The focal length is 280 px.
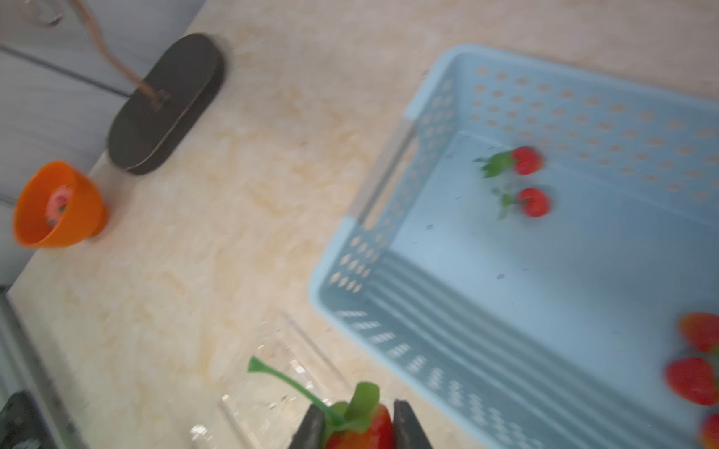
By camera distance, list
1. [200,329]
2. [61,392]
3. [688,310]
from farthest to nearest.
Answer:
[61,392] > [200,329] > [688,310]

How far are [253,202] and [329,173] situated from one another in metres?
0.098

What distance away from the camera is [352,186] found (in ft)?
0.988

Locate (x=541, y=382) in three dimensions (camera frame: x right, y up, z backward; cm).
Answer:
(13.6, -11.0, -20.4)

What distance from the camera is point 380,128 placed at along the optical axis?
0.311 m

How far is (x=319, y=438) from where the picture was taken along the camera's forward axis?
75 millimetres

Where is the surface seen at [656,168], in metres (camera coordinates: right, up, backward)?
(0.200, 0.035, -0.190)

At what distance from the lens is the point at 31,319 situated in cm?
39.3

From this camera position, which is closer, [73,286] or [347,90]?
[347,90]

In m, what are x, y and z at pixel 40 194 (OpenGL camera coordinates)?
(-0.422, 0.037, -0.379)

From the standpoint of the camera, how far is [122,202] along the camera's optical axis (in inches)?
15.76

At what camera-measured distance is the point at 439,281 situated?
0.245 meters

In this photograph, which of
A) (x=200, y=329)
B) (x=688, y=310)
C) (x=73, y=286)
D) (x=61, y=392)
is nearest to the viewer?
(x=688, y=310)

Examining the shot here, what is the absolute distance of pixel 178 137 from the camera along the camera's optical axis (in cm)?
39.1

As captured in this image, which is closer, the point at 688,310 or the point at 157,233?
the point at 688,310

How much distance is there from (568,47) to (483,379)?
293 millimetres

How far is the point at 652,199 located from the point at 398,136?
193 millimetres

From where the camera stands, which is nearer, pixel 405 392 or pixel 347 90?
pixel 405 392

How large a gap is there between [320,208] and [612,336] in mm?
266

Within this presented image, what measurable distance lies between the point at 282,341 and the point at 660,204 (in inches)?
12.98

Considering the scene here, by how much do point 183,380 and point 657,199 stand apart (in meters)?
0.452

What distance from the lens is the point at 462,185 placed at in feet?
0.859

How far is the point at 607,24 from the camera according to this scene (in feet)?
0.883
